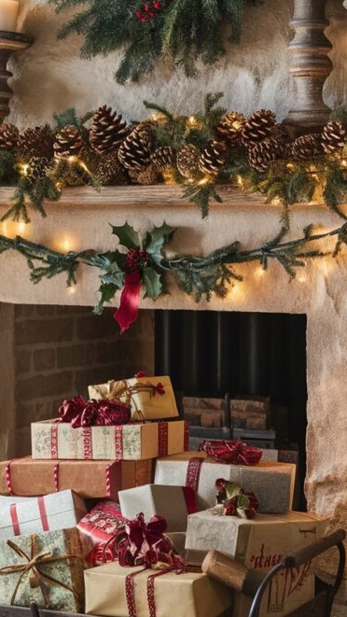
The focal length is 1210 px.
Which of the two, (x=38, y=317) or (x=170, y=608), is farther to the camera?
(x=38, y=317)

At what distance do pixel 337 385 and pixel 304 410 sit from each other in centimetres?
92

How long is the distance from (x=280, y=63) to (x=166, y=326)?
148 centimetres

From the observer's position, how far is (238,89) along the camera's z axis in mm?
4147

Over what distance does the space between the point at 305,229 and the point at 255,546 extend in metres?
1.05

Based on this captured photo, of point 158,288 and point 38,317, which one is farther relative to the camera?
point 38,317

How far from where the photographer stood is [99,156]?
13.4ft

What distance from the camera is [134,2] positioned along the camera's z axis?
4.14 metres

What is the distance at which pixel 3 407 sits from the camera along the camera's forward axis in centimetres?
461

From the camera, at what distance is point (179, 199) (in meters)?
3.96

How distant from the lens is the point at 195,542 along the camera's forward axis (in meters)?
3.52

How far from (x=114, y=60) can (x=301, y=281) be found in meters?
1.08

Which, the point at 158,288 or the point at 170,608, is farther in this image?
the point at 158,288

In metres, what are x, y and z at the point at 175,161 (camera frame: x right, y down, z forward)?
(0.01, -0.48, 3.92)

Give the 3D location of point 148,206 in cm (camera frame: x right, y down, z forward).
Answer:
(-9, -35, 416)

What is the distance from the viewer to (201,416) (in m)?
4.90

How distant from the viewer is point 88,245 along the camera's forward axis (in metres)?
4.29

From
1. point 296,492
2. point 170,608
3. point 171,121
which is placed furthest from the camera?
point 296,492

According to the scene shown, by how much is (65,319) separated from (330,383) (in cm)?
146

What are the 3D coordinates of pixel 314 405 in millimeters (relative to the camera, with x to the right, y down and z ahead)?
(467, 320, 4005)

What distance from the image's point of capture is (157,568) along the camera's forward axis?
3.41m

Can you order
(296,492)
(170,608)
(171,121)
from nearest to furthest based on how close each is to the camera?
(170,608)
(171,121)
(296,492)

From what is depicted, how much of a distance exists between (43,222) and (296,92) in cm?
102
